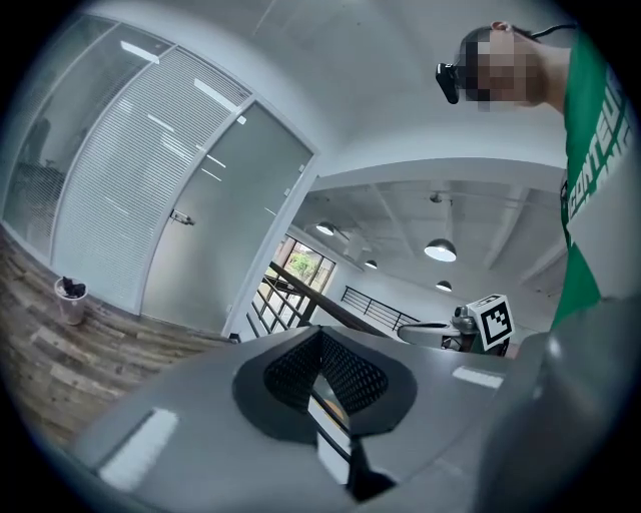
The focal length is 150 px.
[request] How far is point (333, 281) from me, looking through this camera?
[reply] 7.35m
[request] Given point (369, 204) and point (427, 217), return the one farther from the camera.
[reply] Point (369, 204)
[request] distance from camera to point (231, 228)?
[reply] 1.24m
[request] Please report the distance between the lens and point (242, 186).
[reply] 1.20m
